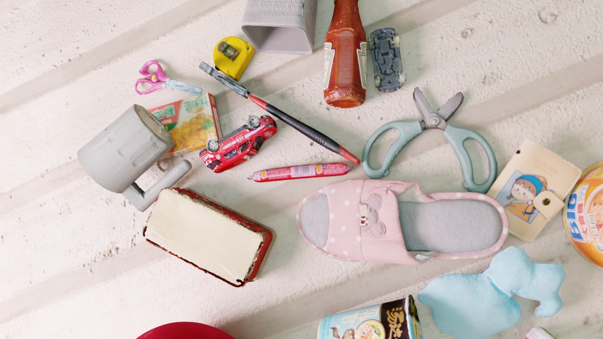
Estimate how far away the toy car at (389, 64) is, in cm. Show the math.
Edge pixels: (381, 28), (392, 91)
True span ~ 9.0 cm
Apparent span = sqrt((392 - 381)**2 + (91 - 28)**2) = 64 px
Focal length ~ 430 px
Distance = focal length * true span / apparent span = 430 * 9.0 / 64 = 60.5 cm
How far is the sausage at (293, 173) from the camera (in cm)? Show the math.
Edge pixels: (250, 176), (351, 167)
True span ~ 14.7 cm
Apparent span = sqrt((351 - 250)**2 + (176 - 167)**2) = 101 px
Distance = focal length * true span / apparent span = 430 * 14.7 / 101 = 62.6 cm
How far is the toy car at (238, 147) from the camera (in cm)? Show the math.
Edge pixels: (205, 164), (275, 122)
True span ~ 11.9 cm
Apparent span = sqrt((275 - 205)**2 + (164 - 122)**2) = 82 px
Distance = focal length * true span / apparent span = 430 * 11.9 / 82 = 62.4 cm
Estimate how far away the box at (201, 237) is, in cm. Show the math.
Edge pixels: (153, 207), (263, 262)
True span ~ 17.3 cm
Apparent span = sqrt((263 - 153)**2 + (262 - 207)**2) = 123 px
Distance = focal length * true span / apparent span = 430 * 17.3 / 123 = 60.5 cm
